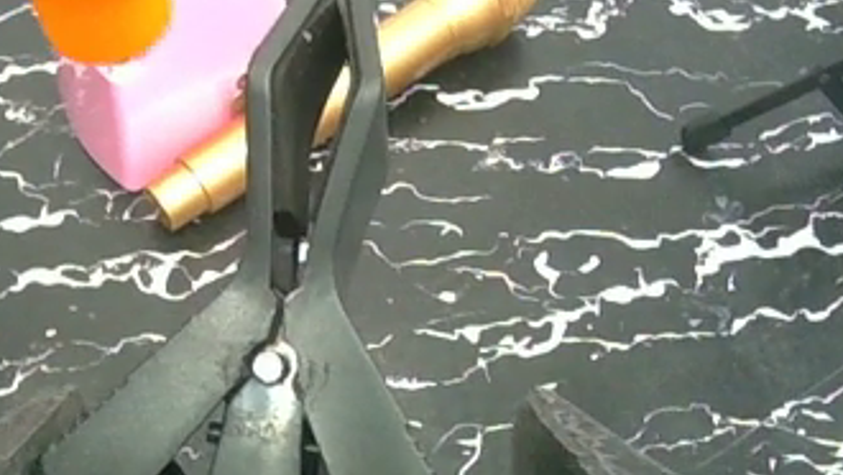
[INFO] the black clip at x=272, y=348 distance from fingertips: 3.5 centimetres
